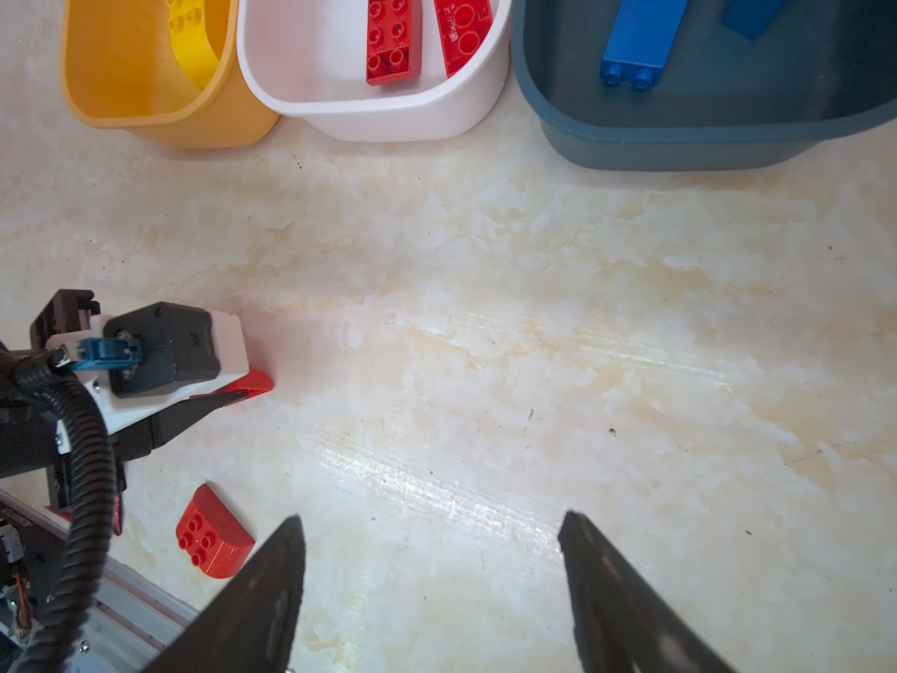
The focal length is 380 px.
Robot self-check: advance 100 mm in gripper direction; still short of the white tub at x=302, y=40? yes
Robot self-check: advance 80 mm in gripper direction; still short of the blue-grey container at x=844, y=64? yes
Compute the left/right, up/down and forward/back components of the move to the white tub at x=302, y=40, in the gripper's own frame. 0.088 m to the left; 0.134 m up; 0.260 m forward
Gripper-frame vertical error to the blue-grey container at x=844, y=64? 0.110 m up
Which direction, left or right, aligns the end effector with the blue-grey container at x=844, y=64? right
